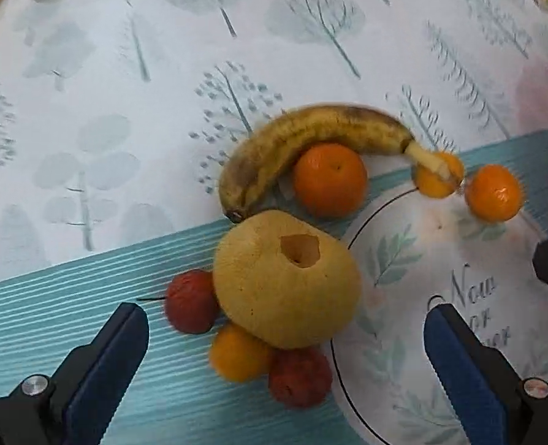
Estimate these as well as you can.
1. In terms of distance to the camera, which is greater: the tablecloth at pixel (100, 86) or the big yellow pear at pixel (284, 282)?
tablecloth
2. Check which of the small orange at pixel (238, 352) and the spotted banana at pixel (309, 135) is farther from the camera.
spotted banana
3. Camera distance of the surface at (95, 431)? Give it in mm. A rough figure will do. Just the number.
73
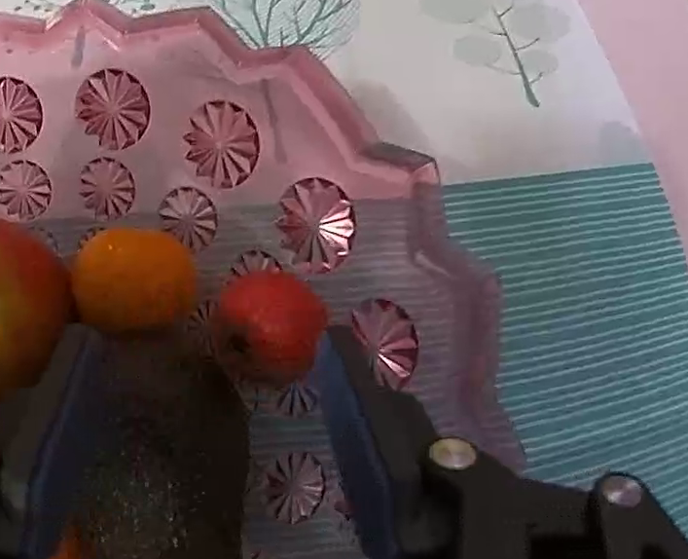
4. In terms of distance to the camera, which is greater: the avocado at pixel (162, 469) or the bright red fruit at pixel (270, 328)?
bright red fruit
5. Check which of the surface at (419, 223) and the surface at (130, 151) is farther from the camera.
surface at (130, 151)
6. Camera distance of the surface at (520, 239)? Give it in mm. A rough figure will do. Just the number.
235
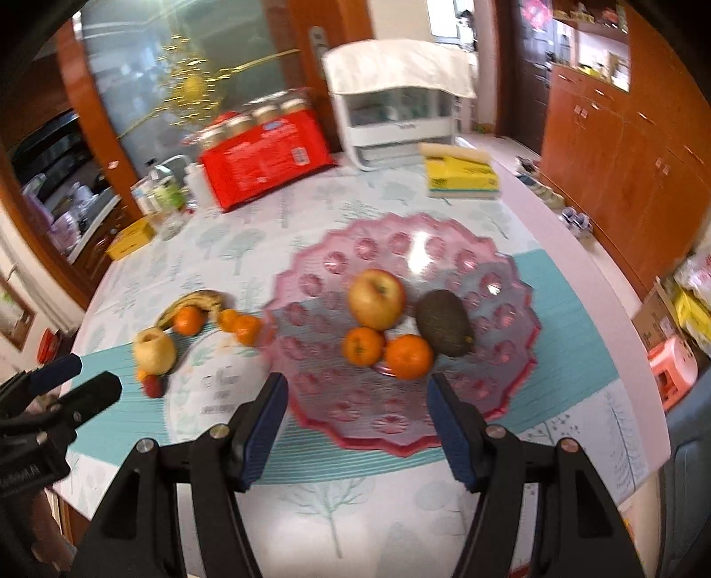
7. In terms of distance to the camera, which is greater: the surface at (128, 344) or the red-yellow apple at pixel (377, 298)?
surface at (128, 344)
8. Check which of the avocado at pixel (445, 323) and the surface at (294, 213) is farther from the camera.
surface at (294, 213)
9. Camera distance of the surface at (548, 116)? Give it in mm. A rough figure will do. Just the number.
1250
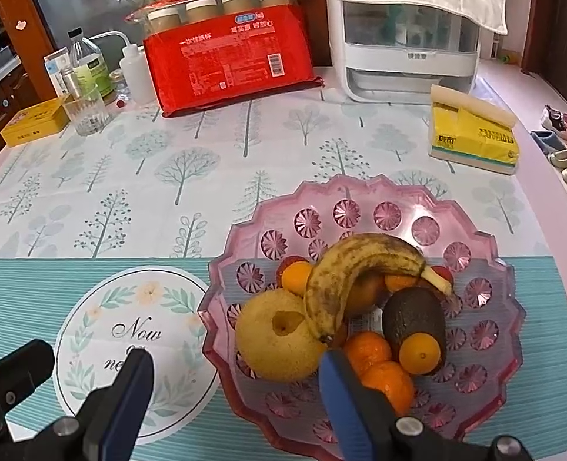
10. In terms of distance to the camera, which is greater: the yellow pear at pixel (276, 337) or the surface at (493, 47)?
surface at (493, 47)
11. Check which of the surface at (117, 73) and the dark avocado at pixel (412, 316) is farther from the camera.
surface at (117, 73)
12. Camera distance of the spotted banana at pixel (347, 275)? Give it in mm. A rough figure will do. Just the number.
257
